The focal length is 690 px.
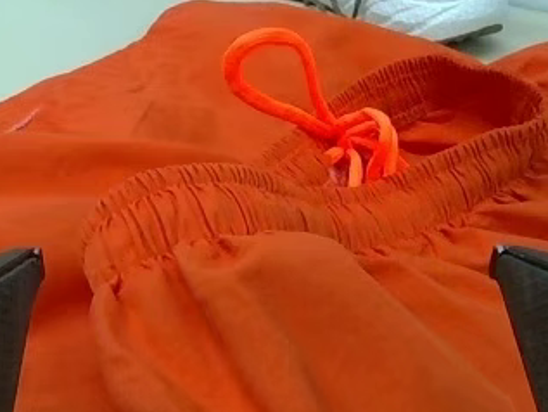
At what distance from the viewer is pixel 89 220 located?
0.149m

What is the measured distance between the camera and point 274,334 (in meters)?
0.129

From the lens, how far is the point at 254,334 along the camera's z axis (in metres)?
0.127

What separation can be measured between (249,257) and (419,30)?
1.197 ft

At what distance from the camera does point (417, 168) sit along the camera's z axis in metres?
0.271

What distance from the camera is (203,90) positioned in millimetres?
337

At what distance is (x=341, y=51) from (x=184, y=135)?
0.388 feet

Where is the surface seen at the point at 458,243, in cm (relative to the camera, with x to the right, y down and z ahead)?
(6.8, 1.4, 25.9)

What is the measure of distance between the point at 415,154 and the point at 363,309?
19.1cm

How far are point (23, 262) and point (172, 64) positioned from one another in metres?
0.279

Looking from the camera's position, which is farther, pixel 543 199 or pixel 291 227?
pixel 543 199

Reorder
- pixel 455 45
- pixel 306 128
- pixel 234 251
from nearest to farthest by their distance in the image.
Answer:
pixel 234 251, pixel 306 128, pixel 455 45

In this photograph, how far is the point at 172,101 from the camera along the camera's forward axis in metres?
0.316

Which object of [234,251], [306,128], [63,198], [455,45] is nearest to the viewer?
[234,251]

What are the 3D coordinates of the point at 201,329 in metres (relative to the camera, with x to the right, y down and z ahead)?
(-0.014, 0.024, 0.131)

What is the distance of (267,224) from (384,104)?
0.584 feet

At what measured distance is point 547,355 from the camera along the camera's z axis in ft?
0.309

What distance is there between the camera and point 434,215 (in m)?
0.264

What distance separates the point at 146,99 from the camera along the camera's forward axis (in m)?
0.321

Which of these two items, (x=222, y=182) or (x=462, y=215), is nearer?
(x=222, y=182)

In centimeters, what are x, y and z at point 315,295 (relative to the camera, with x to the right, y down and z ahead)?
(0.8, 1.8, 13.8)
